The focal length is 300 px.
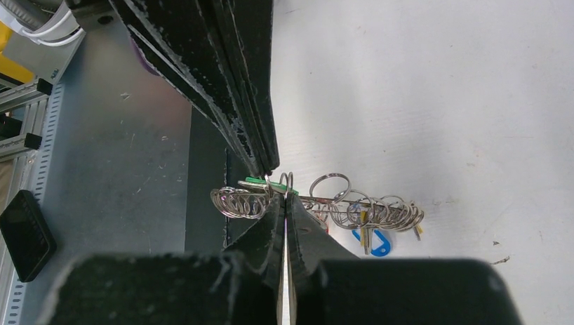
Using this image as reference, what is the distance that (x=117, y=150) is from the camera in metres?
0.511

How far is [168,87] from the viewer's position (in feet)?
1.652

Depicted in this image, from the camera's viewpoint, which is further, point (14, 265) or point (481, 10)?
point (14, 265)

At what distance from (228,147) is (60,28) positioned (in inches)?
17.92

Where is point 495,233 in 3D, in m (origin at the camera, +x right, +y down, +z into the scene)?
(0.196, 0.067, 0.281)

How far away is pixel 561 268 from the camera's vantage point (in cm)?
25.6

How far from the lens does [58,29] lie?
0.583 meters

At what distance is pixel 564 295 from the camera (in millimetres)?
251

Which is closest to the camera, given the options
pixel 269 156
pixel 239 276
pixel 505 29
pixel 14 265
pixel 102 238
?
pixel 239 276

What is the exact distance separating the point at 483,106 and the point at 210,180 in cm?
34.0

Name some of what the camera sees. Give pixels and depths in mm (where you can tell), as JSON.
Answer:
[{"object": "green-tagged key", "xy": [255, 182]}, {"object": "blue tag", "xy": [376, 242], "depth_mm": 316}]

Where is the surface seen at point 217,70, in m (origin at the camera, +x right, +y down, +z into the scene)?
(-0.023, -0.030, 0.099)

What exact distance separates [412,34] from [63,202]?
613mm

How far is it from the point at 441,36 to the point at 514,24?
72 millimetres

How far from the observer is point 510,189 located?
0.936 feet

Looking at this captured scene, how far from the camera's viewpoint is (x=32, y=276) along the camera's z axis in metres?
0.495

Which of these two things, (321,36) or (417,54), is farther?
(321,36)

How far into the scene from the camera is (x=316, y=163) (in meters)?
0.367
